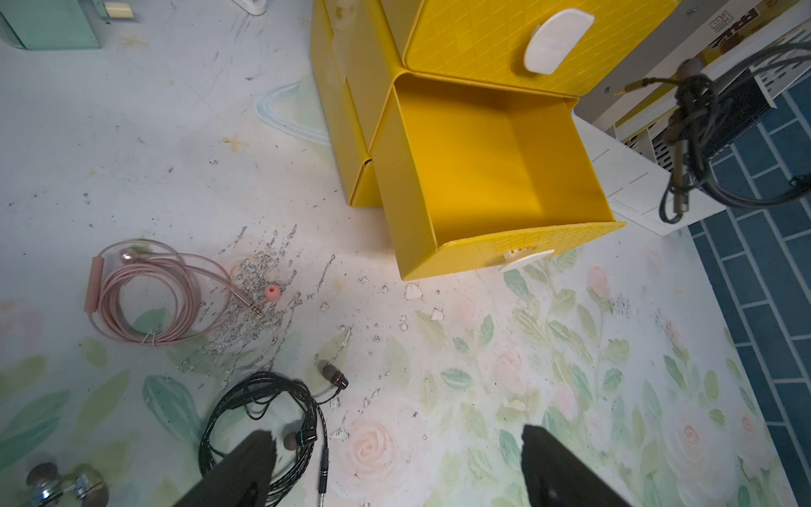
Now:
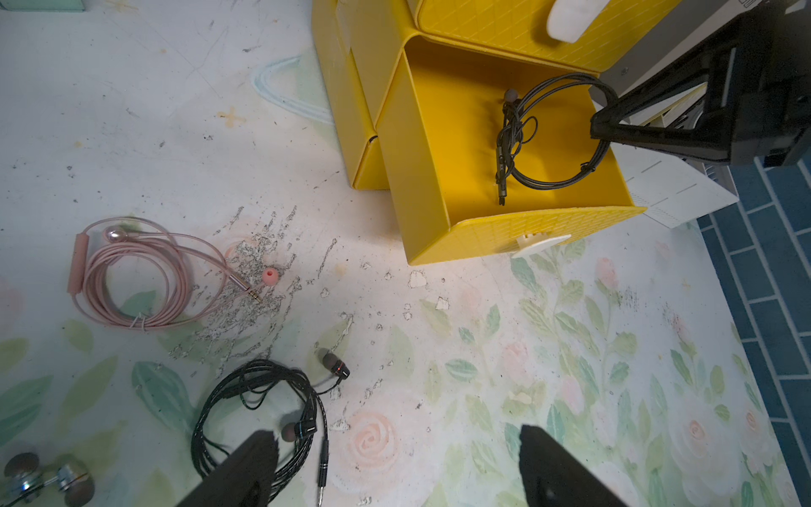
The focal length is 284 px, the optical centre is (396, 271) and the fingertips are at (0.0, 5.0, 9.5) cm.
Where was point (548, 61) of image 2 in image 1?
[529, 89]
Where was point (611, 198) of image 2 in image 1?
[592, 214]
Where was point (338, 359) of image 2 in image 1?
[337, 370]
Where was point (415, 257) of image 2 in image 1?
[408, 274]
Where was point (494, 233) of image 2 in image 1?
[480, 251]
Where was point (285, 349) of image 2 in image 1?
[286, 361]
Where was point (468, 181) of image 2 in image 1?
[457, 200]
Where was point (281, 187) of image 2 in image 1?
[282, 207]
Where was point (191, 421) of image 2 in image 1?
[199, 431]
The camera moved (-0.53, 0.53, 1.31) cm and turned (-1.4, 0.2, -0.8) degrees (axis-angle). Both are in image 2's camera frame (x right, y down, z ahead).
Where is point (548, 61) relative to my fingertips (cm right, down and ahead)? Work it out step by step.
Match in image 1: (529, 89)
Lens distortion: small
Without the rotation = (529, 89) rotated by (1.4, -0.2, 0.8) degrees = (533, 81)
Shift in y = 81 - 61 = 20 px
Pixels from centre = 81 - 271 = -190 px
Depth = (focal length * move down - pixels from centre * move ahead) / shift = (284 * 0.53 - (-190) * 1.31) / 20 = (150.52 - (-248.9)) / 20 = 399.42 / 20 = 20.0 cm
Right of the camera ≈ 10.7 cm
Down from the camera ≈ -13.9 cm
From the fingertips = (right, down, depth) - fingertips = (10.7, -13.9, 20.0) - (0.0, 5.0, 9.5) = (10.7, -18.9, 10.5) cm
If I closed now, would that point be between the fingertips? no
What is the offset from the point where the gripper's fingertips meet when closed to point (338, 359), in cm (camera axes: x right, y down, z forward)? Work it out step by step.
Match in image 1: (337, 370)
Lens distortion: small
Without the rotation = (337, 370) rotated by (1.4, -0.2, 0.8) degrees = (335, 362)
Shift in x = 335 - 338 = -3 px, too small to triangulate
Estimated depth ≈ 22.9 cm
Right of the camera ≈ -4.7 cm
Down from the camera ≈ 6.6 cm
From the fingertips = (right, down, depth) - fingertips = (-4.7, 6.6, 22.9) - (0.0, 5.0, 9.5) = (-4.7, 1.6, 13.4) cm
If I closed now, would that point be between the fingertips? no
